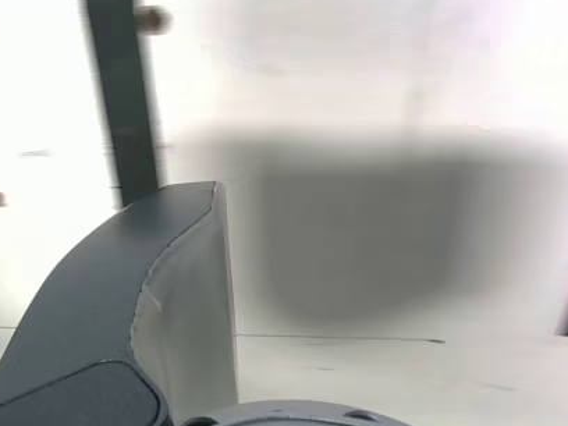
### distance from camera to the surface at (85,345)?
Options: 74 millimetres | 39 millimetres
74 millimetres

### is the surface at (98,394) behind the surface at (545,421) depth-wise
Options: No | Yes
No

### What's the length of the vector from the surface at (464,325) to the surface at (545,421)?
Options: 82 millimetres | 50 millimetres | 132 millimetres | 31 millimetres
82 millimetres

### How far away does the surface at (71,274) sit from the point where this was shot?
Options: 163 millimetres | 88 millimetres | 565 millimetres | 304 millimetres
88 millimetres

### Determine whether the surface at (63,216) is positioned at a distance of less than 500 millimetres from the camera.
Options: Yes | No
Yes

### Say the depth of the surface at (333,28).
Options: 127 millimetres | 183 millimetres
183 millimetres

